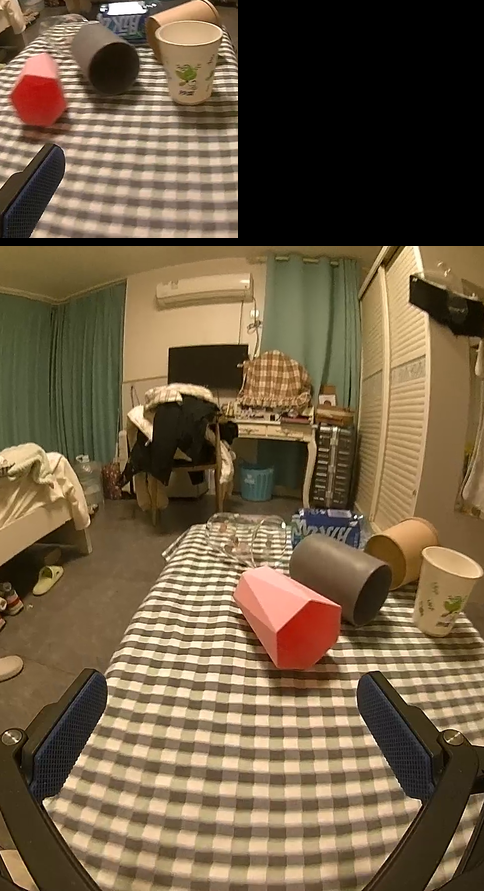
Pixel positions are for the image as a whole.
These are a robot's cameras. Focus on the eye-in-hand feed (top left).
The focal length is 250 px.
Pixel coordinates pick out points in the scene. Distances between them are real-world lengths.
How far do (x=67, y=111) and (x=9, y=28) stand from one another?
1613 mm

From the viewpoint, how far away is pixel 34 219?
8.8cm

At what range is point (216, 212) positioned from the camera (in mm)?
179

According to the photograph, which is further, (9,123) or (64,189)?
(9,123)

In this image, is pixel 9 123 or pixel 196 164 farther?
pixel 9 123

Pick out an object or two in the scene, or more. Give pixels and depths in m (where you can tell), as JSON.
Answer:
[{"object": "grey cup", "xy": [105, 61], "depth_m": 0.328}, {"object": "checked table", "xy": [154, 188], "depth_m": 0.209}, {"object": "pink faceted cup", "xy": [37, 90], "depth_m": 0.263}, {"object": "brown paper cup", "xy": [187, 14]}, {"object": "white paper cup", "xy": [189, 63], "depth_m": 0.240}]

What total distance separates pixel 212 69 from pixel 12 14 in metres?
1.574

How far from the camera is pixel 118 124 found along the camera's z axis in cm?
27.8

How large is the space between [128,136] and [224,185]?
0.108 meters

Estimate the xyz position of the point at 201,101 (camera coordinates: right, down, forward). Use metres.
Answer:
(0.094, -0.019, 0.277)

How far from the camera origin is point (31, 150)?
264 millimetres

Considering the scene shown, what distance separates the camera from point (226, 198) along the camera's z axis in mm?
186

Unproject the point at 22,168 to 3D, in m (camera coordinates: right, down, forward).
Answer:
(-0.102, 0.053, 0.247)

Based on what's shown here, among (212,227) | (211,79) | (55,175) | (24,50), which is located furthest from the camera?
(24,50)

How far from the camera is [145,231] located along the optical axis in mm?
181

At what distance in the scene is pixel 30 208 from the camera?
0.283 ft

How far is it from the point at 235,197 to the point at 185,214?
4.4cm

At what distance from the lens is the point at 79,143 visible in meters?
0.263
